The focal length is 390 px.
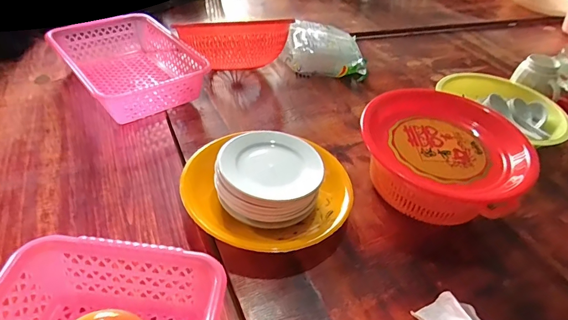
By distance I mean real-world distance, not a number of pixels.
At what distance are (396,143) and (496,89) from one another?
1.267ft

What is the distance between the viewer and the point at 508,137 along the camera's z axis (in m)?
0.61

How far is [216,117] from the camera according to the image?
0.76 metres

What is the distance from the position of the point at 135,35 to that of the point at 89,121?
0.28 m

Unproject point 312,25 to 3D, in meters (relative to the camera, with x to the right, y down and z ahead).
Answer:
(0.071, -0.336, 0.973)

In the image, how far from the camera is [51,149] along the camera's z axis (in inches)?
24.76

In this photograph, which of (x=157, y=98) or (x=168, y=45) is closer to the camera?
(x=157, y=98)

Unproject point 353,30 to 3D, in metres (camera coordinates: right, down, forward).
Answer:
(0.199, -0.373, 1.116)

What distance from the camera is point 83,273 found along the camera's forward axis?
42.8 centimetres

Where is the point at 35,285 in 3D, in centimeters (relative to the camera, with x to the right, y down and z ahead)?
(-26.2, 13.2, 41.0)

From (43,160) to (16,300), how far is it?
0.933ft

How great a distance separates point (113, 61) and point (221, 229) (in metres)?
0.54

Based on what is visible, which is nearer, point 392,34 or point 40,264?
point 40,264

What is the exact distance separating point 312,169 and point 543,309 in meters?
0.34

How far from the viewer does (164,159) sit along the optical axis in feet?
2.08

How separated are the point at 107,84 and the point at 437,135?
629 millimetres

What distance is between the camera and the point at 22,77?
0.78 m

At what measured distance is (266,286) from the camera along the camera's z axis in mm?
487

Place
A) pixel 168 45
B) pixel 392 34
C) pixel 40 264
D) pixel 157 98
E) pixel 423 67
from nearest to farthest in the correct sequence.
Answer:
pixel 40 264
pixel 157 98
pixel 168 45
pixel 423 67
pixel 392 34

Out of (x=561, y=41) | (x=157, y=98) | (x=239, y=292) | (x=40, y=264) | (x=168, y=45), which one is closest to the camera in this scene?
(x=40, y=264)

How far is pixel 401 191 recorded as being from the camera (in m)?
0.56

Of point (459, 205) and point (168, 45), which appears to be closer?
point (459, 205)

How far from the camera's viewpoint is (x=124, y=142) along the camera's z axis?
0.66 metres
